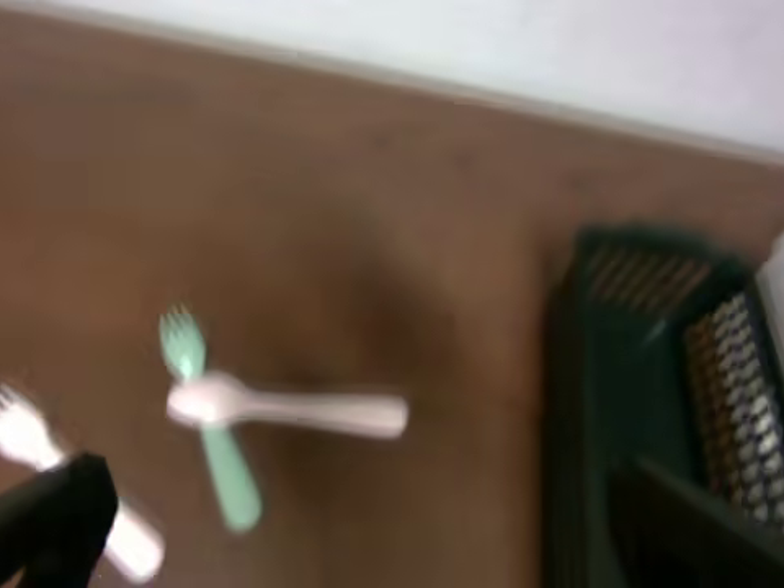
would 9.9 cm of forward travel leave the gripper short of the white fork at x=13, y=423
Yes.
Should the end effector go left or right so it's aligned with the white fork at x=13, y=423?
Left!
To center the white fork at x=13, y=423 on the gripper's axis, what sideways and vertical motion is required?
21.6 cm to the left, then 14.8 cm down.
